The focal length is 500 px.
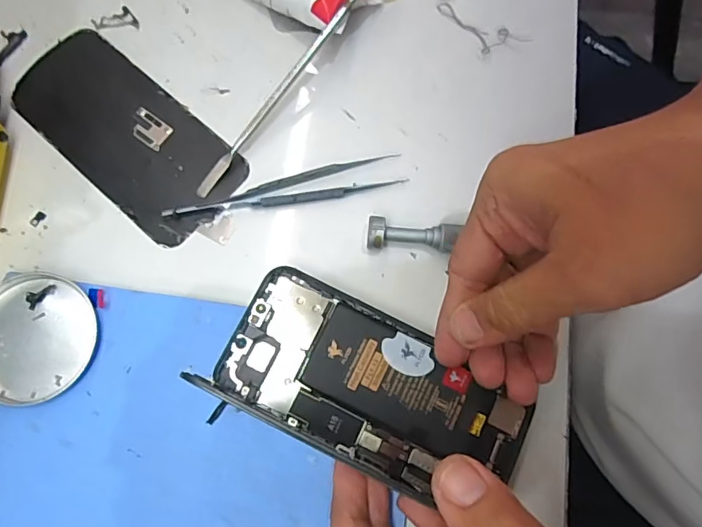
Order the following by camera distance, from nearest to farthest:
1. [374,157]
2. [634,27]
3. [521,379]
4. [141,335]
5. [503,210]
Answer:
[503,210], [521,379], [141,335], [374,157], [634,27]

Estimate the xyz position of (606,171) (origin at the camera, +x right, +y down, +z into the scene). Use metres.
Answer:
(0.089, -0.032, 0.179)

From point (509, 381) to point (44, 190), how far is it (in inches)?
10.60

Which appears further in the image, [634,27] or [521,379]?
[634,27]

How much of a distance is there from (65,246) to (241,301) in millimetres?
105

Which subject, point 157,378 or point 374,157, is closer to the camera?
point 157,378

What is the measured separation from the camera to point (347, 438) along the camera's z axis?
0.784 ft

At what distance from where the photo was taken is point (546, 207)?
190 millimetres

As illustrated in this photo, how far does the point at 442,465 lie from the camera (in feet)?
0.57

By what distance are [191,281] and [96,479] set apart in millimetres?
105

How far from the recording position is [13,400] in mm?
245

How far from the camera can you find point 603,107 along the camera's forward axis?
1.622 feet

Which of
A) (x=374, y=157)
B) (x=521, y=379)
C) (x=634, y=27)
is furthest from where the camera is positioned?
(x=634, y=27)

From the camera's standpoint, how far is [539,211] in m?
0.19

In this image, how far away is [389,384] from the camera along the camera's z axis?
246 mm

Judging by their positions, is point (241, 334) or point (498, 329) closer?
point (498, 329)

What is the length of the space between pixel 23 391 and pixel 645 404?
325 millimetres

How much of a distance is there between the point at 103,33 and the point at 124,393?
22.0 centimetres

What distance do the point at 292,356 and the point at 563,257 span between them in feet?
0.43

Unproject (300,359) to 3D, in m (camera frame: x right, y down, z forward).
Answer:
(-0.025, 0.047, 0.247)

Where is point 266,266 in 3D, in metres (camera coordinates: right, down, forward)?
(-0.046, 0.002, 0.274)

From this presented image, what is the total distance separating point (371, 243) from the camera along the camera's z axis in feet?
0.87

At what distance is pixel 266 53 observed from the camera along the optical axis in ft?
1.01
